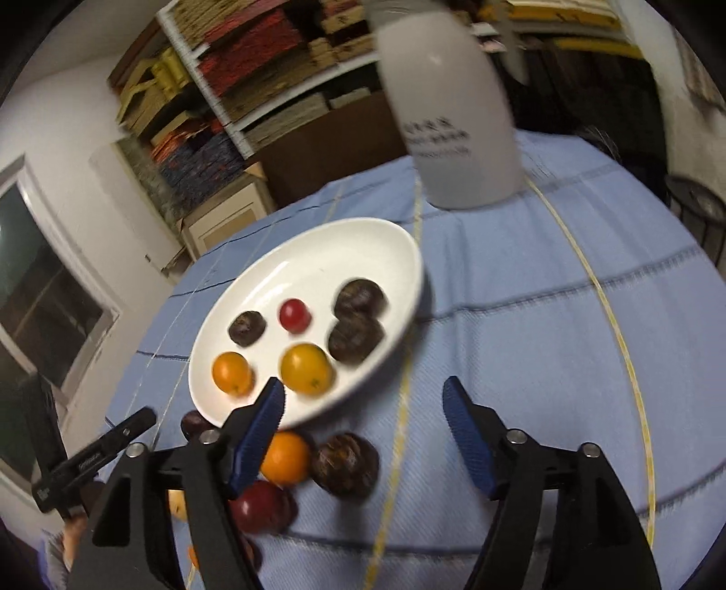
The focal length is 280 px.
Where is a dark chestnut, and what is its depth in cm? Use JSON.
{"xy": [361, 296], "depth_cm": 21.8}
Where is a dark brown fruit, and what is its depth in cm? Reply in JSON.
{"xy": [245, 330], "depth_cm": 26.6}
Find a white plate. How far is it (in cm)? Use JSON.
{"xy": [308, 267], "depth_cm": 33.1}
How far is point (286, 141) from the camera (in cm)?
98.1
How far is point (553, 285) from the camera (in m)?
0.180
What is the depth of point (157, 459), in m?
0.063
